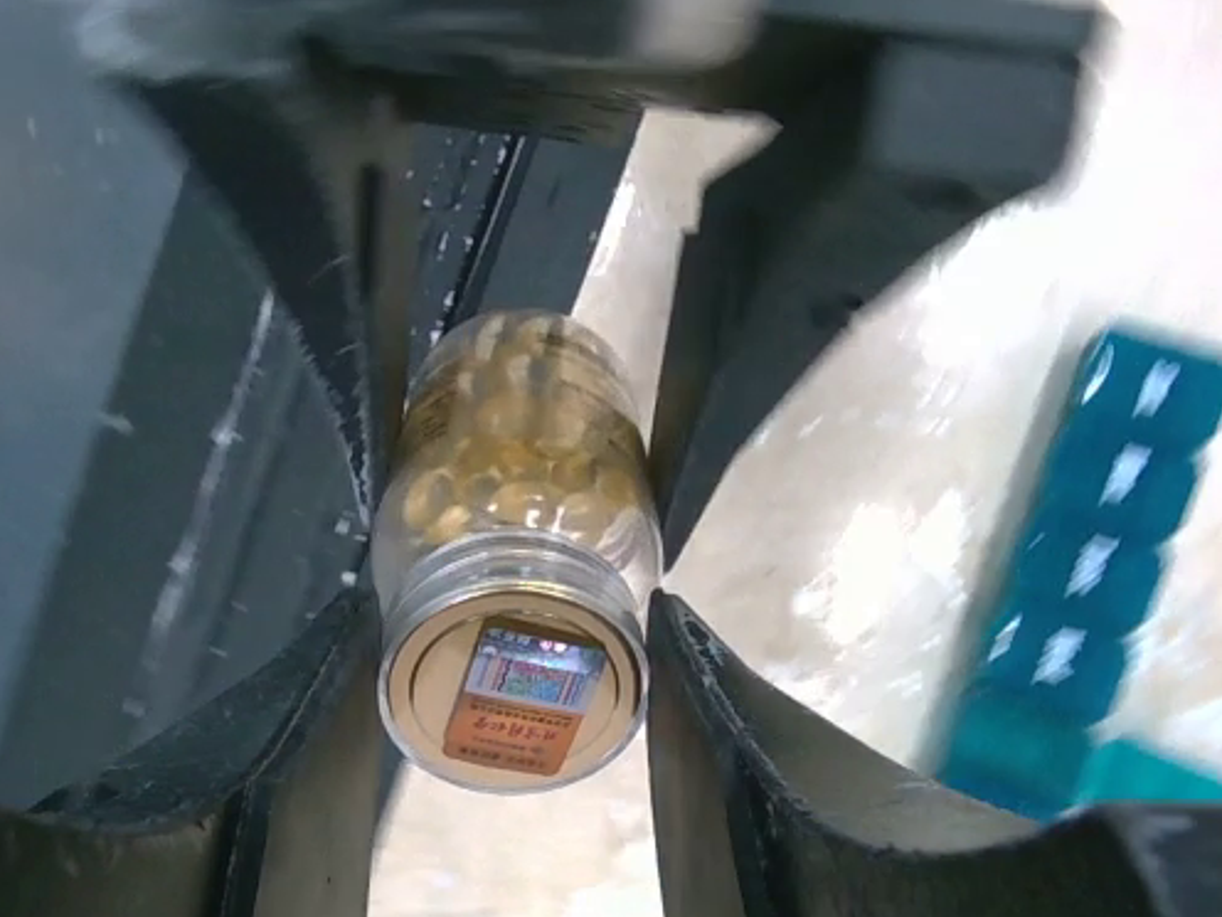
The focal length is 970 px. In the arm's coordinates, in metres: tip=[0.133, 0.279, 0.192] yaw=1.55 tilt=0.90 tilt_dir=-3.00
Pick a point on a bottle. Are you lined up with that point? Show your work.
Bottle: pixel (516, 543)
Where the gripper would land, going straight down: (517, 614)
Offset right in the picture ≈ 0.002 m
Offset up in the picture ≈ 0.012 m
Picture right, in the arm's axes = (cos(yaw), sin(yaw)) = (cos(1.55), sin(1.55)) = (0.021, 1.000)
Picture up, in the arm's axes = (-sin(yaw), cos(yaw)) = (-1.000, 0.021)
Move = offset right * picture right + offset up * picture up = 0.002 * (0.021, 1.000) + 0.012 * (-1.000, 0.021) = (-0.012, 0.002) m
Target = tip + move = (0.133, 0.279) + (-0.012, 0.002) = (0.121, 0.281) m
Distance to move = sqrt((-0.012)^2 + 0.002^2) = 0.012 m
Lined up (within 0.02 m)? 0.012 < 0.02, so yes
